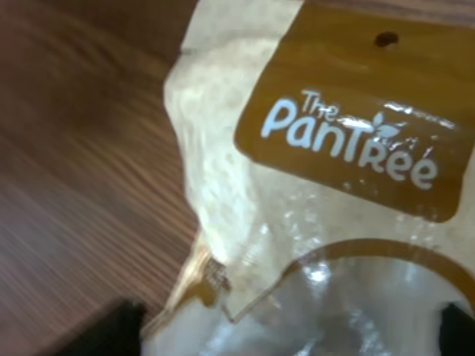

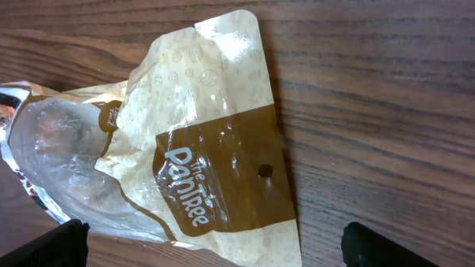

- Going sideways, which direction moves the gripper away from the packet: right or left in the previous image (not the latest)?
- left
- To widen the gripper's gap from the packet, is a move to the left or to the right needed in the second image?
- right
